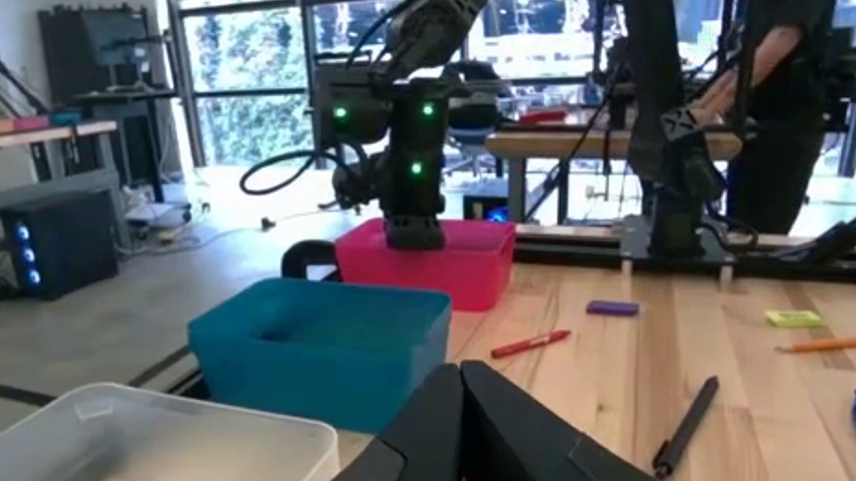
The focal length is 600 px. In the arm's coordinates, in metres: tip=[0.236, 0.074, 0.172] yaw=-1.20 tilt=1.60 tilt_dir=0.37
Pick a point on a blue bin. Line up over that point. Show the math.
Blue bin: at (318, 351)
Spot straight below the gripper: below the picture
Error right in the picture: about -0.072 m
Error up in the picture: about 0.276 m
Picture right, in the arm's axes = (cos(yaw), sin(yaw)) = (cos(-1.20), sin(-1.20)) = (0.362, -0.932)
Picture up, in the arm's axes = (-sin(yaw), cos(yaw)) = (0.932, 0.362)
Move = error right * picture right + error up * picture up = -0.072 * (0.362, -0.932) + 0.276 * (0.932, 0.362) = (0.231, 0.167) m
Target = tip + move = (0.236, 0.074) + (0.231, 0.167) = (0.467, 0.241) m
Distance to move = sqrt(0.231^2 + 0.167^2) = 0.285 m
Lined up to begin with (within 0.02 m)? 0.285 >= 0.02, so no
